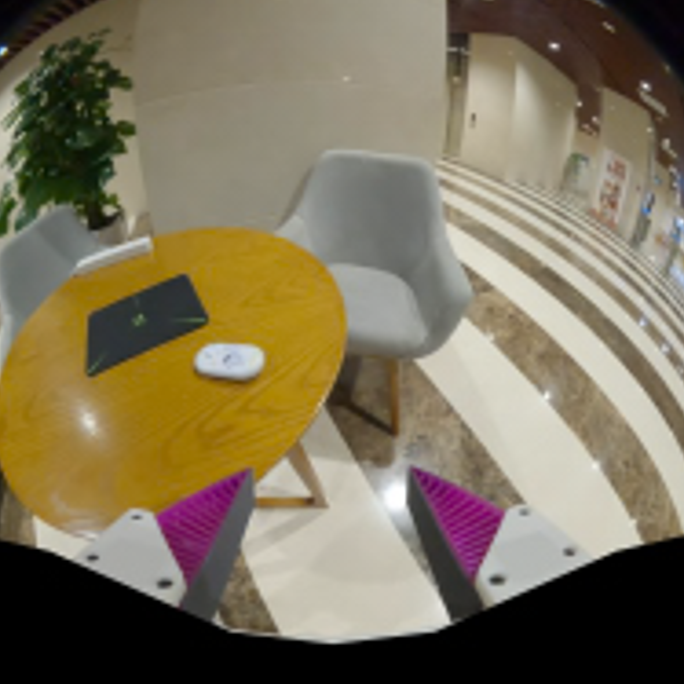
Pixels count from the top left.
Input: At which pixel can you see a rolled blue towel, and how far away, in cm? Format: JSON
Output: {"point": null, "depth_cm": null}
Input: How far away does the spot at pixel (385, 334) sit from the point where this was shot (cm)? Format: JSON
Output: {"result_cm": 101.4}
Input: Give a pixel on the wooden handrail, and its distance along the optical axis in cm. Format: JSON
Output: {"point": null, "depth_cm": null}
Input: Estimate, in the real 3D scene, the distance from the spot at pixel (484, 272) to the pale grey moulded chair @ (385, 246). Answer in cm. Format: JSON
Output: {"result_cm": 163.6}
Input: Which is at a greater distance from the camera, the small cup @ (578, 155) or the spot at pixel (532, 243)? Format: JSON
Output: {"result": null}
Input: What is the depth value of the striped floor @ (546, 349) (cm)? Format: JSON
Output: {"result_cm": 186.7}
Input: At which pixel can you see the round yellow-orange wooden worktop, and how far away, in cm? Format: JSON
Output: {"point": [107, 422], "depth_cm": 36.3}
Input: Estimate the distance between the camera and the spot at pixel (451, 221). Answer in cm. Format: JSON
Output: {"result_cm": 328.1}
